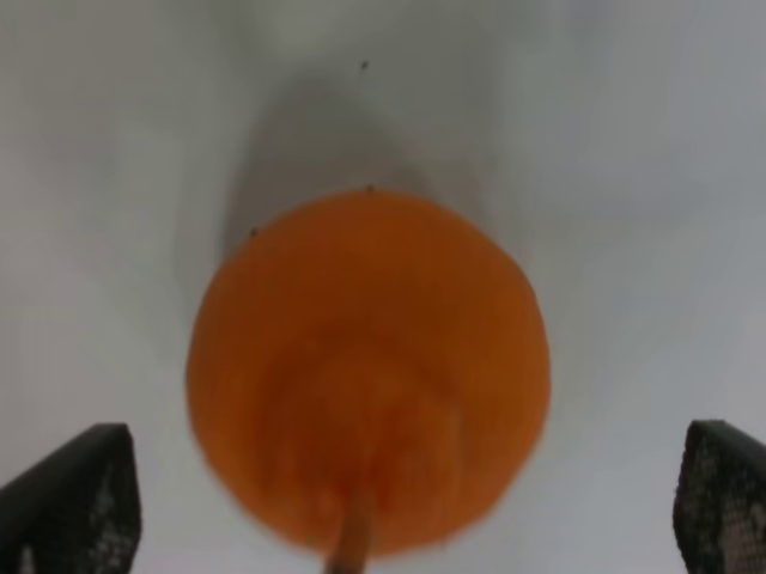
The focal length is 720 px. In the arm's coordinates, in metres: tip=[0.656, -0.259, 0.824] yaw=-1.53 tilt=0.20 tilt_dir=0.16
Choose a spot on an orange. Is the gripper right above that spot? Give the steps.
Orange: pixel (368, 373)
Where the gripper would land: (407, 437)
Error right in the picture ≈ -0.008 m
Error up in the picture ≈ 0.011 m
Picture right, in the arm's axes = (cos(yaw), sin(yaw)) = (cos(-1.53), sin(-1.53)) = (0.041, -0.999)
Picture up, in the arm's axes = (-sin(yaw), cos(yaw)) = (0.999, 0.041)
Move = error right × picture right + error up × picture up = -0.008 × (0.041, -0.999) + 0.011 × (0.999, 0.041) = (0.011, 0.008) m
Target = tip + move = (0.656, -0.259) + (0.011, 0.008) = (0.667, -0.251) m
Length of the move = √(0.011² + 0.008²) = 0.014 m
Lined up (within 0.02 m)? 0.014 < 0.02, so yes
